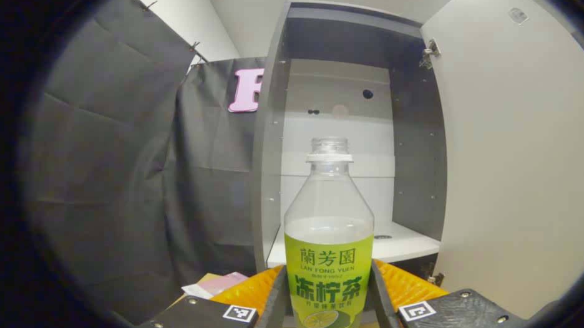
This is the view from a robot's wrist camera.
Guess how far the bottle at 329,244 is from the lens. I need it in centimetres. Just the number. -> 10.1
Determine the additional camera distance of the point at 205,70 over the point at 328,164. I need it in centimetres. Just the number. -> 104.9
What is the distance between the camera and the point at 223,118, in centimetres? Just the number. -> 108.4
